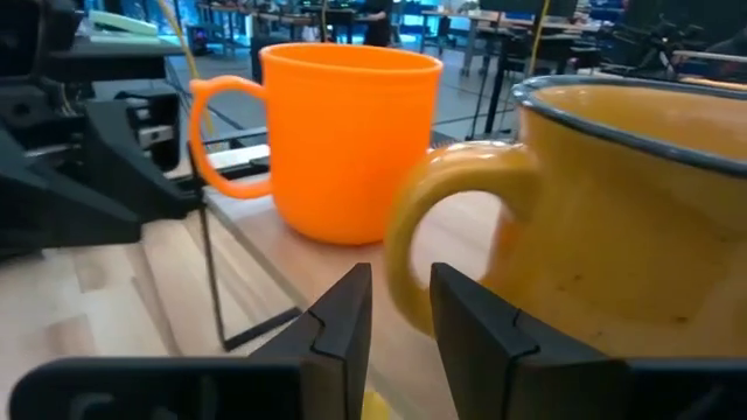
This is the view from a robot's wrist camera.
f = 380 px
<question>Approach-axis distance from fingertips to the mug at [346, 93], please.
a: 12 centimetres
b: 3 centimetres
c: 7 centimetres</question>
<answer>c: 7 centimetres</answer>
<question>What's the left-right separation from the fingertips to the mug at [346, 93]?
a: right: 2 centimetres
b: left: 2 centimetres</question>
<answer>b: left: 2 centimetres</answer>
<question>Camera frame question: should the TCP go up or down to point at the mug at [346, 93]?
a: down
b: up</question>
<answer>b: up</answer>
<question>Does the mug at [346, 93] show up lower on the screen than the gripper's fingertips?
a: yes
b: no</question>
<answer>b: no</answer>
